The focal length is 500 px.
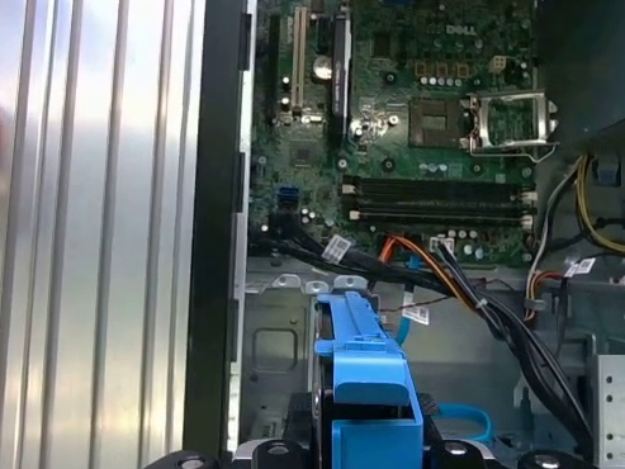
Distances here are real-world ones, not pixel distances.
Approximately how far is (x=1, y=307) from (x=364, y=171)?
12.67 inches

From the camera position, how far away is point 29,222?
0.43 metres

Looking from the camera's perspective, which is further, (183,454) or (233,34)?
(233,34)

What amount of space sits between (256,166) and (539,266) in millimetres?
248

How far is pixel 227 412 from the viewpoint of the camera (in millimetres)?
256

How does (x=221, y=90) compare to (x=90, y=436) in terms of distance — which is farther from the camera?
(x=90, y=436)

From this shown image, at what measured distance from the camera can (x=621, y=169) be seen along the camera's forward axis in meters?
0.43

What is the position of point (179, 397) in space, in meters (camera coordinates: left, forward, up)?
(0.109, 0.419, -0.134)

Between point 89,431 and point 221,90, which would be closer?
point 221,90

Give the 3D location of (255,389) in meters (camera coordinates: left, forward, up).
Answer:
(0.047, 0.418, -0.128)

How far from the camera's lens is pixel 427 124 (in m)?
0.42

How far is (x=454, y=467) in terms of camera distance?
0.11 m

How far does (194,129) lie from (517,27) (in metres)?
0.30

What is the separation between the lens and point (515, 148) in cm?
41.3

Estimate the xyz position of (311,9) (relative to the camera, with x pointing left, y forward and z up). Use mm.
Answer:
(1, 426, 193)

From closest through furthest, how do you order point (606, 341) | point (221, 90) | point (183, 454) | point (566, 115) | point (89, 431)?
point (183, 454)
point (221, 90)
point (606, 341)
point (566, 115)
point (89, 431)

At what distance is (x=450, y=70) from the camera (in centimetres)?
42.5

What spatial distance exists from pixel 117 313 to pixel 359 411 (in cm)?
35.2

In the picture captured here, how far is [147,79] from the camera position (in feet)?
1.44

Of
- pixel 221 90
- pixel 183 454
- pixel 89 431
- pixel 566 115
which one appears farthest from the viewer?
pixel 89 431

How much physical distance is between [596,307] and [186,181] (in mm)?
328

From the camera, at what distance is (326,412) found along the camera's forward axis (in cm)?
12.3

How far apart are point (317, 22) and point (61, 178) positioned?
256 mm
